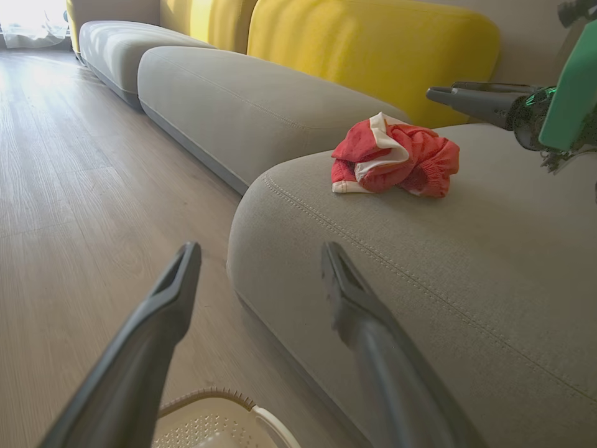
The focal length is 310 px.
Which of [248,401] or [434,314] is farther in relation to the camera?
[248,401]

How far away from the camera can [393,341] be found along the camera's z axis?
71mm

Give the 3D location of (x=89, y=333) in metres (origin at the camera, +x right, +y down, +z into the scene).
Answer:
(-0.402, 0.211, 0.547)

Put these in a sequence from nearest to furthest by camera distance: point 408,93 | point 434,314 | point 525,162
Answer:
point 434,314 → point 525,162 → point 408,93

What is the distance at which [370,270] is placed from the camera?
0.366m

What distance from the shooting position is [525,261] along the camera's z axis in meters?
0.370

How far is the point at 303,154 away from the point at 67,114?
135.8cm

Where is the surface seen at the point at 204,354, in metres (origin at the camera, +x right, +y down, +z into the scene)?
(-0.180, 0.248, 0.568)

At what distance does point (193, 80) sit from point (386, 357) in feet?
3.842

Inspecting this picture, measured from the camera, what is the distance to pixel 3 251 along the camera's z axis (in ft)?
2.125

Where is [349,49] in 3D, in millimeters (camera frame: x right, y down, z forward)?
(197, -684, 1184)

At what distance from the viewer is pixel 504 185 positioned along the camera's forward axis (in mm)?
542

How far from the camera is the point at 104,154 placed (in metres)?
1.116

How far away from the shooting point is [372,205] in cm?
41.9

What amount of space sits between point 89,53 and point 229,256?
7.033ft

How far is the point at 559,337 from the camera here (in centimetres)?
30.2

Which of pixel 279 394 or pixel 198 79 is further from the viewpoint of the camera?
pixel 198 79

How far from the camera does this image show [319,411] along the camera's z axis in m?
0.535

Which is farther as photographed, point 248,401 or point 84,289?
point 84,289

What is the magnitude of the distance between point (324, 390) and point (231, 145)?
717 mm

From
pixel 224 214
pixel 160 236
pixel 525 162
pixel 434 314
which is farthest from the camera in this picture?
pixel 224 214

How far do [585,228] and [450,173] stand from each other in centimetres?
24.0

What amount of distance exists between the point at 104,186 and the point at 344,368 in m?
0.944
